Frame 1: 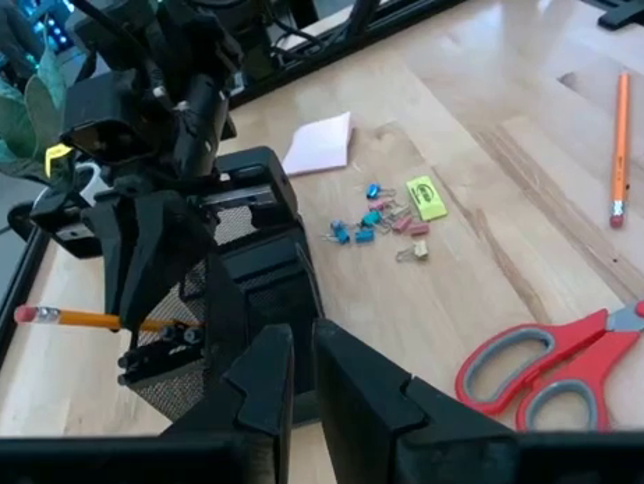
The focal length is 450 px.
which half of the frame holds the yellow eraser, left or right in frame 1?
Right
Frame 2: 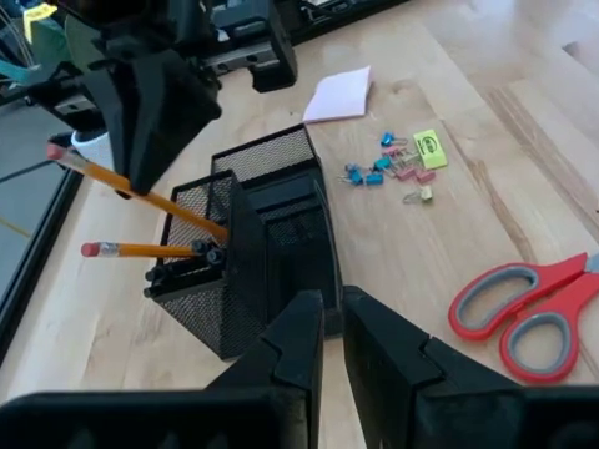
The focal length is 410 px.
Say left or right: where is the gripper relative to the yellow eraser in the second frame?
Left
